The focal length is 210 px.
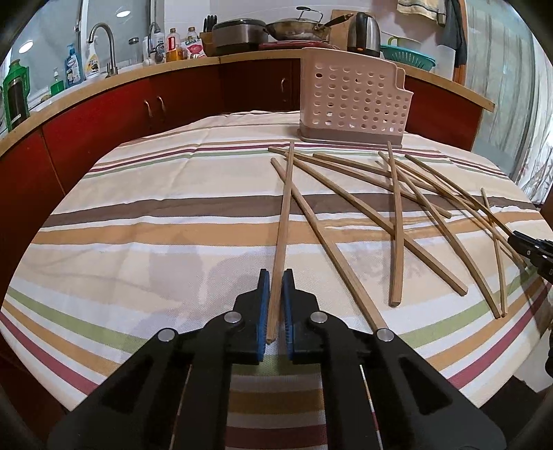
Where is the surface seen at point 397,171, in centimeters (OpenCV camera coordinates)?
(15.2, -6.5, 23.1)

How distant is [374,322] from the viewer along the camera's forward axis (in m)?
0.104

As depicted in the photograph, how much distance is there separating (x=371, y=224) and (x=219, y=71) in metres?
0.972

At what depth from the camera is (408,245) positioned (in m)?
0.150

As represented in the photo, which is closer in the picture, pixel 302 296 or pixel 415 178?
pixel 302 296

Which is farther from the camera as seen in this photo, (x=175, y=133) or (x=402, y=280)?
(x=175, y=133)

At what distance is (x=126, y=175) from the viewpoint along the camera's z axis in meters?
0.245

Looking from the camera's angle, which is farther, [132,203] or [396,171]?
[396,171]

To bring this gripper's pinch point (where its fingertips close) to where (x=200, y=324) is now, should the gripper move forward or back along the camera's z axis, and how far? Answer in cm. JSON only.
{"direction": "back", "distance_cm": 2.3}

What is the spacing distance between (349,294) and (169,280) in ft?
0.391

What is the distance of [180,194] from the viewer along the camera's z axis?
20.3 cm

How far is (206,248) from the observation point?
0.151 m

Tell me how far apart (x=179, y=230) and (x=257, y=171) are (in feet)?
0.362

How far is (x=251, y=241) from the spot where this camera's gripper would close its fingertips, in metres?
0.039

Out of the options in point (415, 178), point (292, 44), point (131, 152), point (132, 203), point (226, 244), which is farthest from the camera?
point (292, 44)

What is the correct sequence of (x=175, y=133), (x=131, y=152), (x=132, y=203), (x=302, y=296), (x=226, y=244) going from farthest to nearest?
1. (x=175, y=133)
2. (x=131, y=152)
3. (x=132, y=203)
4. (x=226, y=244)
5. (x=302, y=296)

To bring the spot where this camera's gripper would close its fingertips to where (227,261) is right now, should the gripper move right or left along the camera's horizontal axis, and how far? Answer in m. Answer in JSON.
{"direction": "left", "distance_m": 0.034}

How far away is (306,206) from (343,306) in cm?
9.1

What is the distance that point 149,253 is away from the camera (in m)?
0.145

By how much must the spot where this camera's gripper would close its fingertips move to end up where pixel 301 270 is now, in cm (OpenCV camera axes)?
(1.7, -0.4, 0.7)

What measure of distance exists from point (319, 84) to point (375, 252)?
0.235m

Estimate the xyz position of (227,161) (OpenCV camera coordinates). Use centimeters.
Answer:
(-6.2, -7.7, 25.4)

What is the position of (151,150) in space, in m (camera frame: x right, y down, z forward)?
(-0.216, -0.125, 0.306)

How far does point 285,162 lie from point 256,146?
0.066m

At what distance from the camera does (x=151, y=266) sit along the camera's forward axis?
0.448 ft

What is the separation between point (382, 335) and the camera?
60 millimetres

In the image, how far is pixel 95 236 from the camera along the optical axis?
6.16 inches
